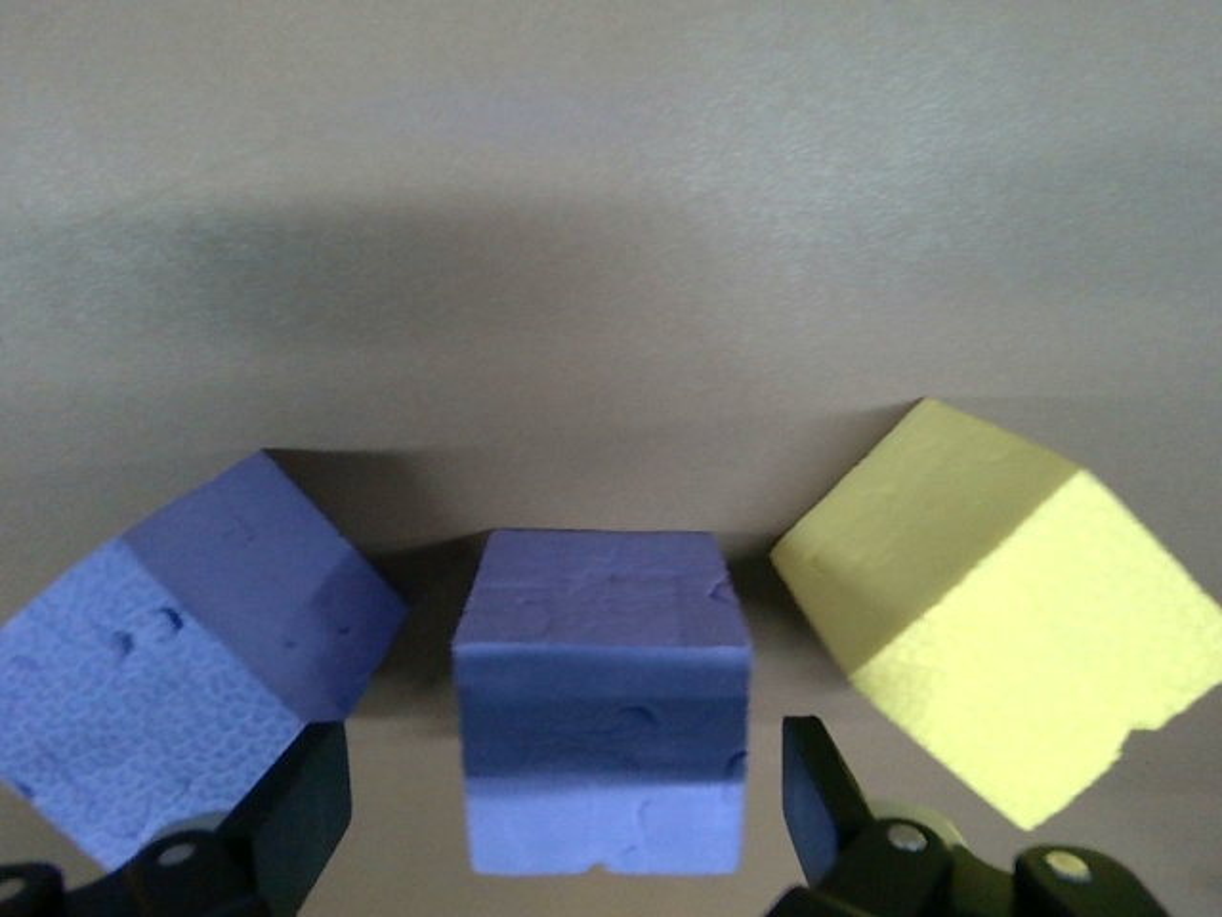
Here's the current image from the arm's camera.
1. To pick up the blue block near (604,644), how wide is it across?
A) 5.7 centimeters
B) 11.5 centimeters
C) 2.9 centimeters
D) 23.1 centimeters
A
